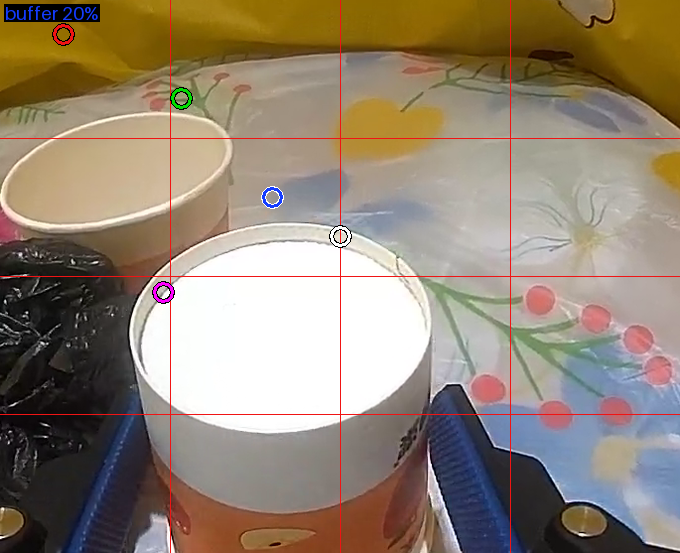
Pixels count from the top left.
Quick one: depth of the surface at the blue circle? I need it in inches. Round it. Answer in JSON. {"value_in": 12}
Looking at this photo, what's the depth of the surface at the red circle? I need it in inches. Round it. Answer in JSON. {"value_in": 15}
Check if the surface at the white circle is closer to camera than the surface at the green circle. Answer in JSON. {"value": true}
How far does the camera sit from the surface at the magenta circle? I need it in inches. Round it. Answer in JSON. {"value_in": 4}
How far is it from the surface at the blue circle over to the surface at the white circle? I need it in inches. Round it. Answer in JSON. {"value_in": 7}
